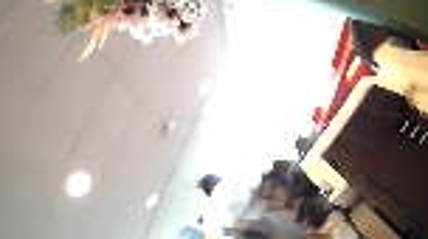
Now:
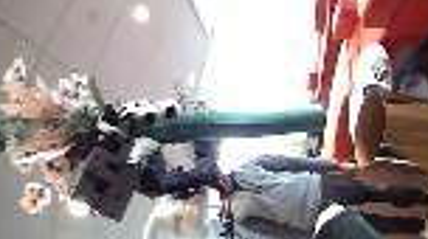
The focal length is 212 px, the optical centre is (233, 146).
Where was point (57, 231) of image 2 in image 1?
[51, 208]
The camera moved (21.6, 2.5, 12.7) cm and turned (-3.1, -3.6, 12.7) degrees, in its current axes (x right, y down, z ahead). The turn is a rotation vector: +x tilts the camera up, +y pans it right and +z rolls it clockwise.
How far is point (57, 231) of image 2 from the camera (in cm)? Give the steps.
Match in image 1: (51, 208)
Lens distortion: too large to triangulate
Depth by eye ≈ 148.0 cm
